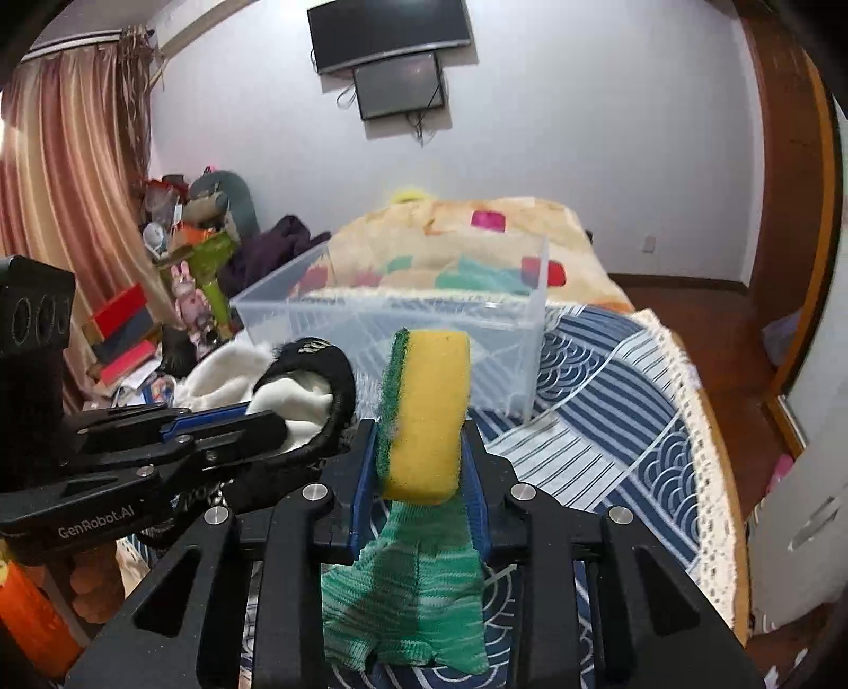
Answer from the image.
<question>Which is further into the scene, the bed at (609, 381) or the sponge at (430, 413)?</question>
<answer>The bed.</answer>
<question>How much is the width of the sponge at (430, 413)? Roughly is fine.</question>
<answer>Maybe 1 inch.</answer>
